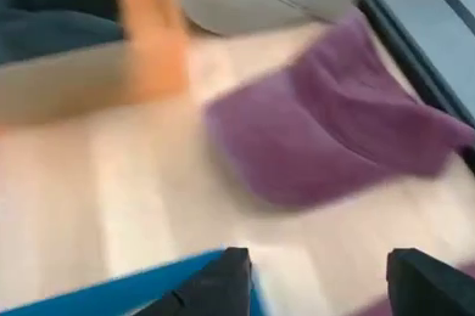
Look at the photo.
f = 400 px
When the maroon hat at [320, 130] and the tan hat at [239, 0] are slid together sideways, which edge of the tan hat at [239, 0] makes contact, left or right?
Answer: right
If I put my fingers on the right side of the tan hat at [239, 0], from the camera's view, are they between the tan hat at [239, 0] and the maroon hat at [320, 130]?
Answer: yes
